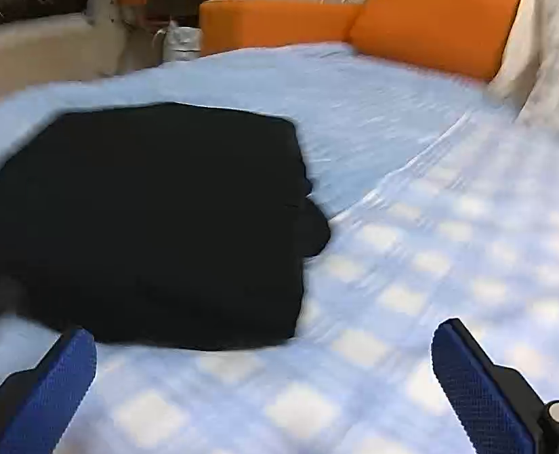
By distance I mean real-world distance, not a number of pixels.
est. distance the point at (402, 190) to the point at (394, 339) - 203 mm
depth of the point at (446, 434) - 188 mm
depth at the point at (457, 376) - 96 mm
measured distance the point at (533, 151) to the point at (340, 114) - 315 mm
the point at (394, 339) distance from viewpoint - 248 mm
